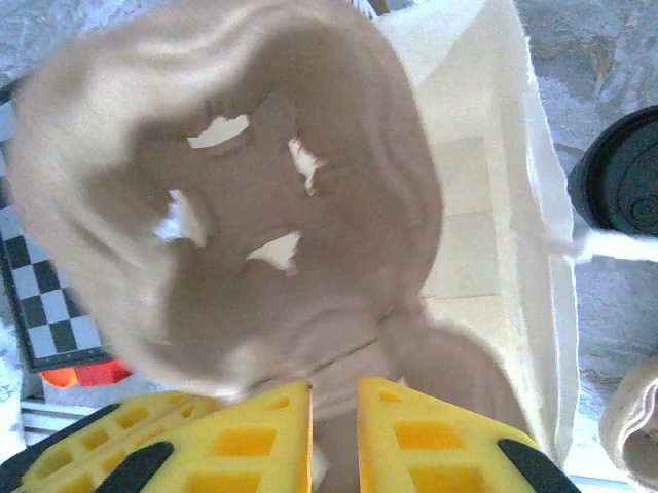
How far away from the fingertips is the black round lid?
roughly 224 millimetres

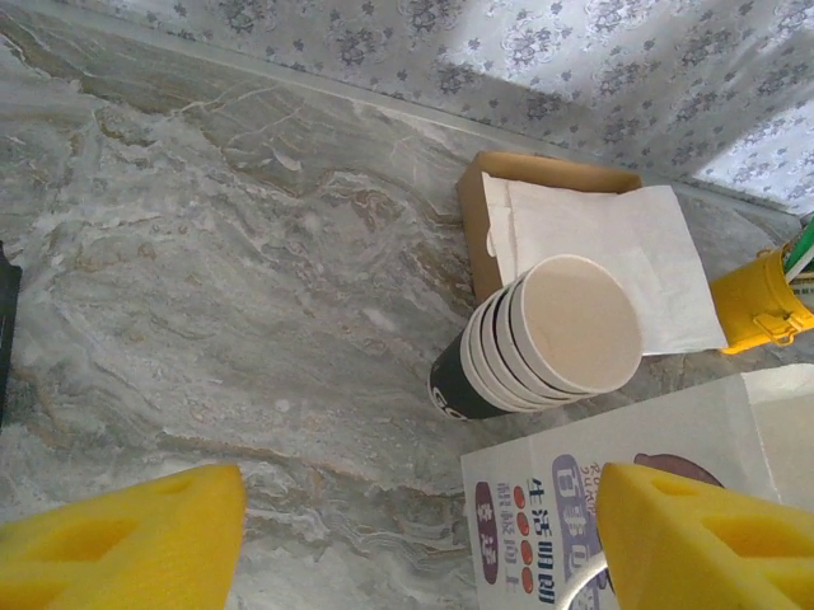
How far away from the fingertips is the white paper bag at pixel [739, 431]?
roughly 160 millimetres

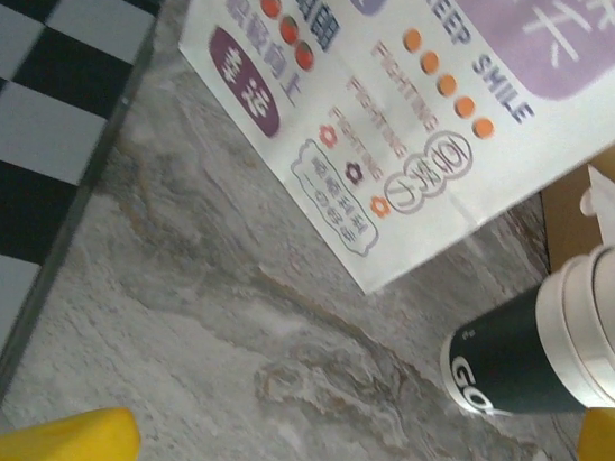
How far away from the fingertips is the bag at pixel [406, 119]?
roughly 153 millimetres

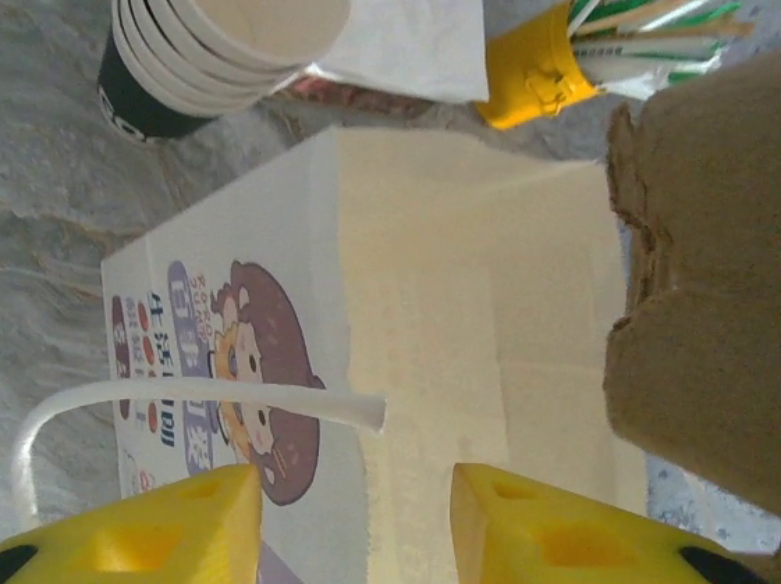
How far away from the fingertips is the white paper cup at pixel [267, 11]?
roughly 270 millimetres

